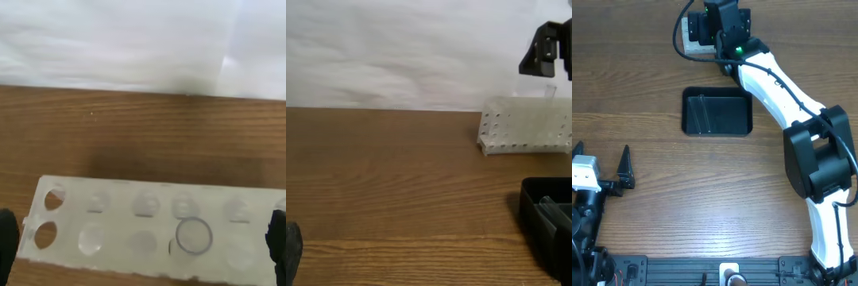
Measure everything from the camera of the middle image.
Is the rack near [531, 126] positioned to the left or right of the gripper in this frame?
Right
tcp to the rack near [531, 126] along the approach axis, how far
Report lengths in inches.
Approximately 14.4 inches
